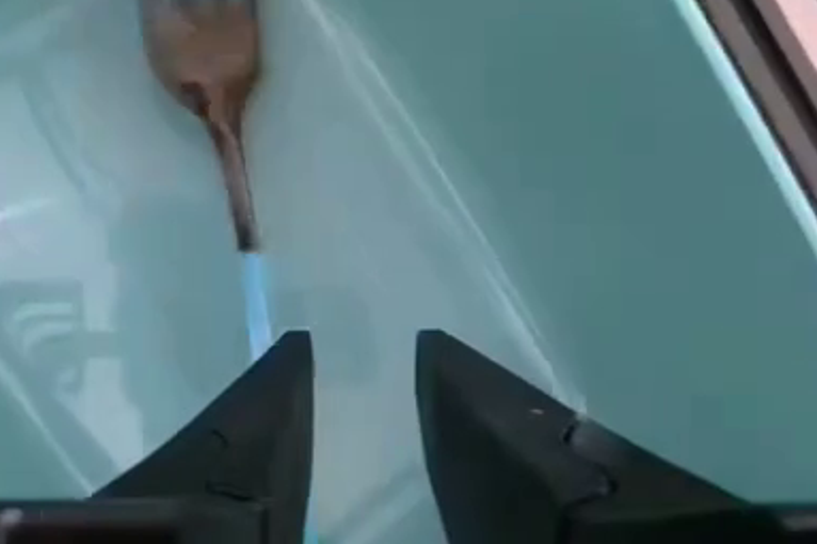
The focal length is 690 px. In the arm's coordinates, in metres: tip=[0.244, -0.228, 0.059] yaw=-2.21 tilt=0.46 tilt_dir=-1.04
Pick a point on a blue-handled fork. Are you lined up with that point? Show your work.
Blue-handled fork: at (205, 62)
Where the gripper would land: (303, 327)
Gap right in the image ≈ -0.025 m
Gap up in the image ≈ 0.060 m
Image right, in the arm's axes = (cos(yaw), sin(yaw)) = (cos(-2.21), sin(-2.21)) = (-0.597, -0.803)
Image up, in the arm's axes = (-sin(yaw), cos(yaw)) = (0.803, -0.597)
Move = gap right * image right + gap up * image up = -0.025 * (-0.597, -0.803) + 0.060 * (0.803, -0.597) = (0.063, -0.016) m
Goal = tip + move = (0.244, -0.228) + (0.063, -0.016) = (0.307, -0.244) m
Distance to move = sqrt(0.063^2 + (-0.016)^2) = 0.065 m
Lined up (within 0.02 m)? 0.065 >= 0.02, so no
